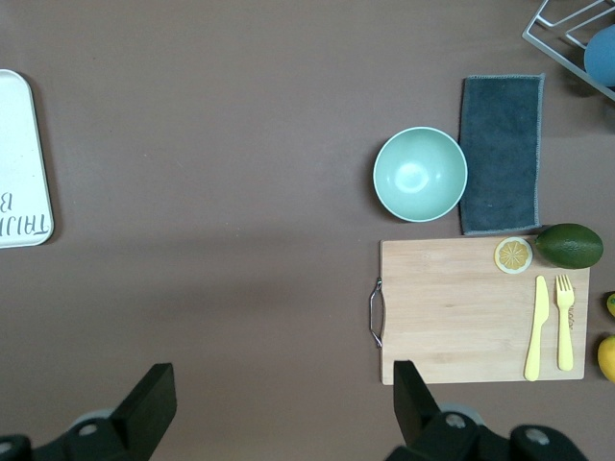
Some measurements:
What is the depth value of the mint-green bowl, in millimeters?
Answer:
561
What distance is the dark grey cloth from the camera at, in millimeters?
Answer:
558
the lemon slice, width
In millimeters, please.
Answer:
58
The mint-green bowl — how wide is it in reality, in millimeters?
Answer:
134
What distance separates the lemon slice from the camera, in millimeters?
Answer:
573
